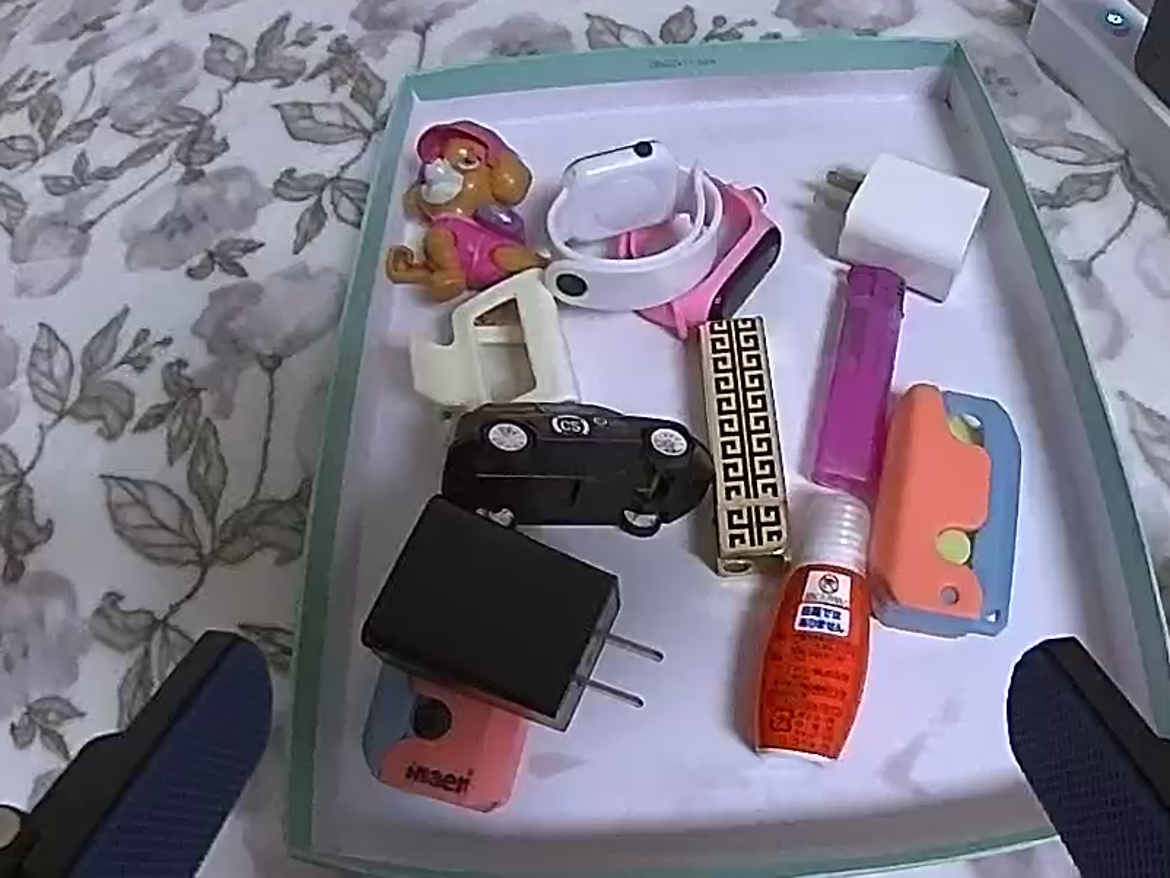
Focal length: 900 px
[request] Teleop here, how wide is the black toy car at <546, 465> so I can set the jaws?
[reply] 1.3 inches
[request] What distance is the black toy car at <546, 465> from the camera at?
[reply] 9.1 inches
[request] What's the overall length of the black toy car at <546, 465>?
[reply] 2.9 inches
[request] Estimate how far the purple lighter at <854, 412> lies from the pink watch at <749, 235> in the physical scene.
[reply] 2.7 inches
